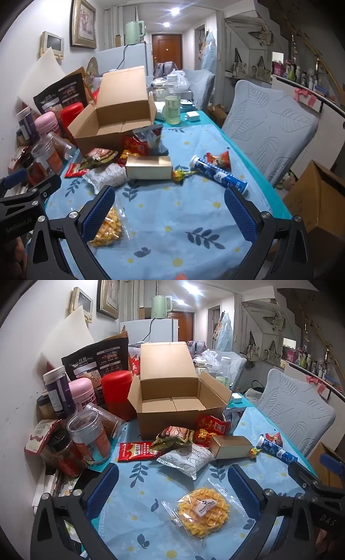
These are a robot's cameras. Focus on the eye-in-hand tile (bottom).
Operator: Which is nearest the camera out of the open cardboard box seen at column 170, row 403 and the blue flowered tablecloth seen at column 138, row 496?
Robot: The blue flowered tablecloth is closest.
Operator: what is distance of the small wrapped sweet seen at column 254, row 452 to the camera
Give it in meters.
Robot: It's 0.274 meters away.
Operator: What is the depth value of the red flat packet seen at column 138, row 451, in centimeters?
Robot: Its depth is about 30.1 centimeters.
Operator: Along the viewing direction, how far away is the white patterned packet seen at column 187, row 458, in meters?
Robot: Close to 0.246 meters.
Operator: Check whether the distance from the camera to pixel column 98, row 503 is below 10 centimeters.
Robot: yes
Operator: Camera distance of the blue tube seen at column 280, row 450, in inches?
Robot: Roughly 10.3 inches.
